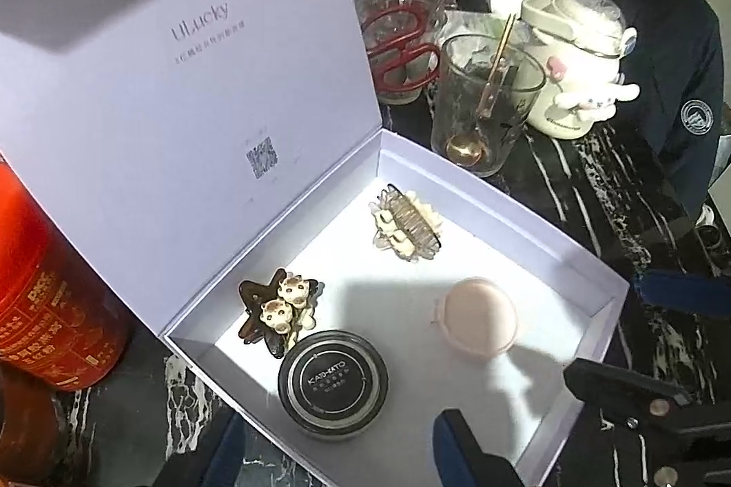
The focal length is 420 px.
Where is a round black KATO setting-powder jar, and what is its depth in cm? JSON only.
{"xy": [332, 379], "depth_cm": 25.0}
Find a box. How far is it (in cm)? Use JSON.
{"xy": [148, 34], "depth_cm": 15.2}
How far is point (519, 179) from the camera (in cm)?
37.0
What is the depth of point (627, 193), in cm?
37.1
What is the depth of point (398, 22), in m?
0.300
